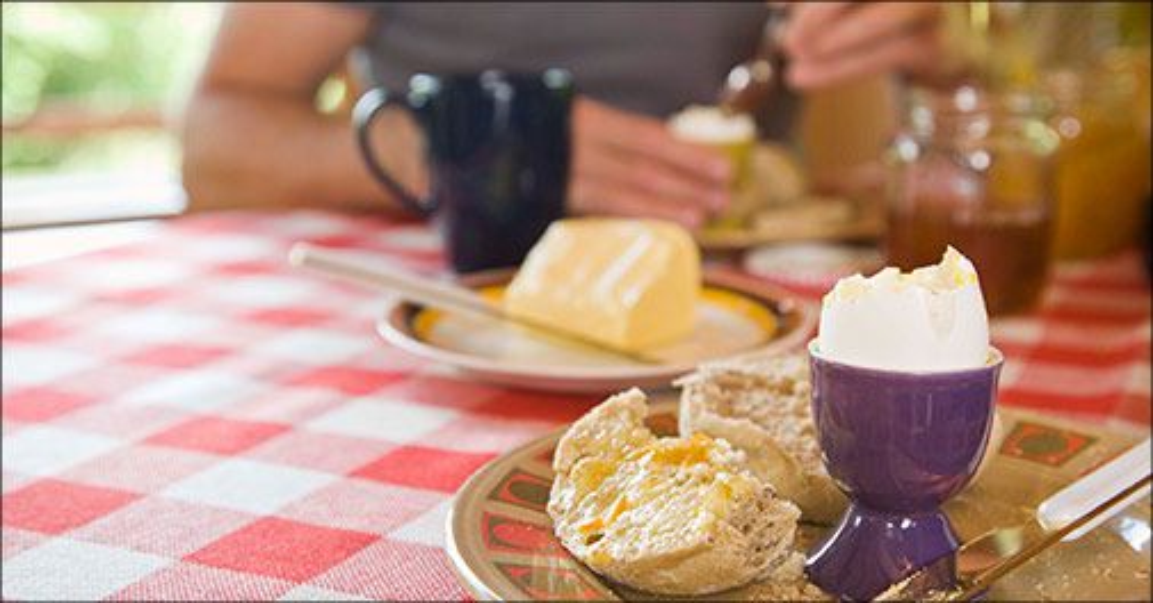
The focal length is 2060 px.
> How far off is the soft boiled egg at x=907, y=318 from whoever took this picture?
57.6 centimetres
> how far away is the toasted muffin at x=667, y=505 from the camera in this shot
58.9 centimetres
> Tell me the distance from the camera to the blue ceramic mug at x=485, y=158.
95.7 centimetres
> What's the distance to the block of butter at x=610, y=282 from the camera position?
83.6 centimetres
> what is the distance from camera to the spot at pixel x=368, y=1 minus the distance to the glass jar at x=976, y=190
29.2 centimetres
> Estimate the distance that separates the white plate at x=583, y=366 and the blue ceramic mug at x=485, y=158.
19.0 centimetres
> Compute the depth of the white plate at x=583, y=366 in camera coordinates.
79.6 centimetres
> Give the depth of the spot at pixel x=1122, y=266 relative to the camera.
102.1 centimetres
